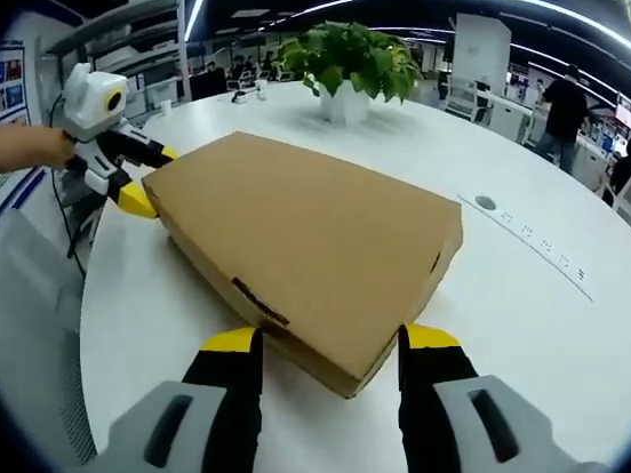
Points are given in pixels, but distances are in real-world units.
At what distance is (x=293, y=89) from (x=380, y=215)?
131.7 centimetres

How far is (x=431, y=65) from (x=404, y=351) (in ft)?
20.886

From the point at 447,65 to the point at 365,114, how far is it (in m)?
5.418

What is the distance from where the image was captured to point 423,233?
0.139 metres

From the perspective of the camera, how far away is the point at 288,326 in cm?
10.3

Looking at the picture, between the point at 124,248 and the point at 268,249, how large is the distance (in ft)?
0.929

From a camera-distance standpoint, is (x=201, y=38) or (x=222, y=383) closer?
(x=222, y=383)

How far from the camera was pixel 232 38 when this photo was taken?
178.31 inches

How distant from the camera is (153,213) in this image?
0.203 meters

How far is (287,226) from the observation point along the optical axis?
150mm

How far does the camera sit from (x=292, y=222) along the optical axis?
0.153m

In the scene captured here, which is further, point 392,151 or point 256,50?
point 256,50

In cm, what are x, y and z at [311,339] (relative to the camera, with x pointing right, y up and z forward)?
(-0.2, -4.4, 9.7)

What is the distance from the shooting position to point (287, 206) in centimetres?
16.7

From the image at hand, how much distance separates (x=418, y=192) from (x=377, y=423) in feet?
0.580

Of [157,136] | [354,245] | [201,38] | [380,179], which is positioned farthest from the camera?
[201,38]

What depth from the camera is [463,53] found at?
320.6cm

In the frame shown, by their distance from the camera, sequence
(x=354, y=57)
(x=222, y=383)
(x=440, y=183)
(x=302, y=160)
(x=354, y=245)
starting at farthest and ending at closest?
1. (x=354, y=57)
2. (x=440, y=183)
3. (x=302, y=160)
4. (x=354, y=245)
5. (x=222, y=383)

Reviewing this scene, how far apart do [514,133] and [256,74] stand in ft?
18.474

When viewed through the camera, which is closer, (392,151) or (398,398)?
(398,398)

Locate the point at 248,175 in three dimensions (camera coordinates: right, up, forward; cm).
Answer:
(-6.0, 5.4, 20.5)

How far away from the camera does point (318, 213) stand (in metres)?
0.159

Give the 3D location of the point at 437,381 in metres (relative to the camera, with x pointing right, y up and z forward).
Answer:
(0.039, -0.048, 0.061)
